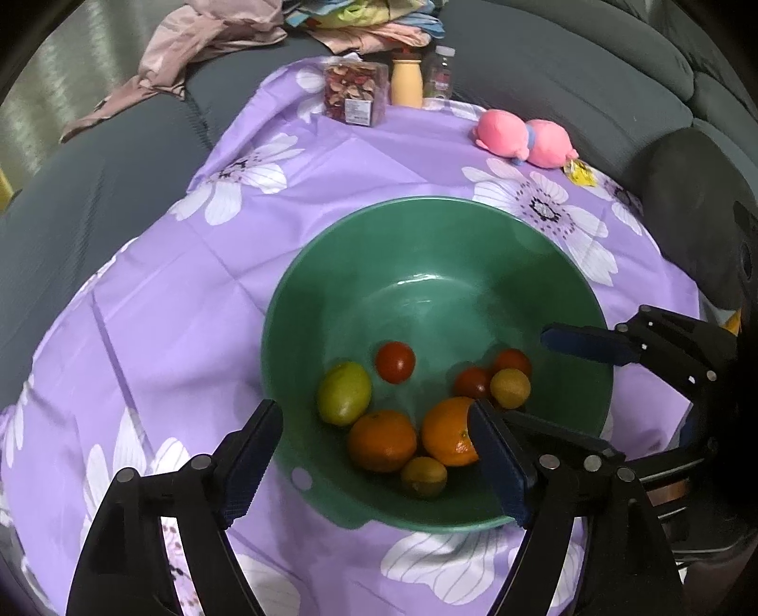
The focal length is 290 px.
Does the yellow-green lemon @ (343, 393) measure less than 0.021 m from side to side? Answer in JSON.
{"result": false}
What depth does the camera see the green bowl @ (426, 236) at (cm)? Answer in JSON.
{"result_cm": 20.9}
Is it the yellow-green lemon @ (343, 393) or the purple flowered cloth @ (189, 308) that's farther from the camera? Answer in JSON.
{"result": "purple flowered cloth"}
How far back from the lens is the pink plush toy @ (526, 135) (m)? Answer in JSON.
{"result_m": 0.346}
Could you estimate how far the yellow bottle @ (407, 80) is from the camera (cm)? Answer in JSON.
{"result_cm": 43.4}
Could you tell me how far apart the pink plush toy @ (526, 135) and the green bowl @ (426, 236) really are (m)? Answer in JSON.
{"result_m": 0.336}
